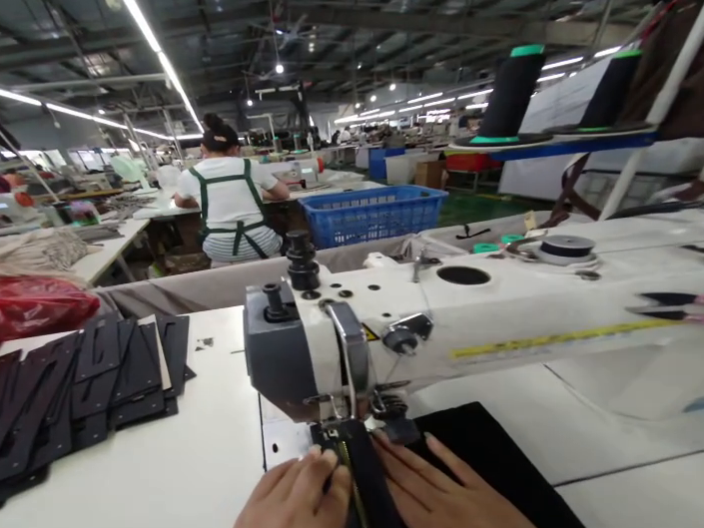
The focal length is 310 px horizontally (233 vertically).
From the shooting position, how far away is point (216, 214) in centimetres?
137.5

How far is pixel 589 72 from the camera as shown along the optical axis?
0.62m

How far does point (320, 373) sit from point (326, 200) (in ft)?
5.64

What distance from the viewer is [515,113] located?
467 millimetres

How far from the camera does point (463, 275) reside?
20.9 centimetres

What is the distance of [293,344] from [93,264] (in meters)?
1.18

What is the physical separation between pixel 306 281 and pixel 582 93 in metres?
0.71

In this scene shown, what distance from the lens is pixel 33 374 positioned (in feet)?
1.13

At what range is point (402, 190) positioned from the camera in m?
1.97

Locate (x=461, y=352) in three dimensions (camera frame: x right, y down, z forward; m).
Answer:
(0.063, 0.070, 0.193)

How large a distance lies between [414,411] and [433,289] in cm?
22.4

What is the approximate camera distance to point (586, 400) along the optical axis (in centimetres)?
35.1

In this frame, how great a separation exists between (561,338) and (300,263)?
0.17m

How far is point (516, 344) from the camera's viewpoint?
201 millimetres

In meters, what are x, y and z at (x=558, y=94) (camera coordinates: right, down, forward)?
(0.342, -0.382, 0.625)

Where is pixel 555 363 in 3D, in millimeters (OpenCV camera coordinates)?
(229, 153, 392)

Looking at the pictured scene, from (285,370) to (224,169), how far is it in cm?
147.3

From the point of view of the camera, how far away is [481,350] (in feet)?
0.65
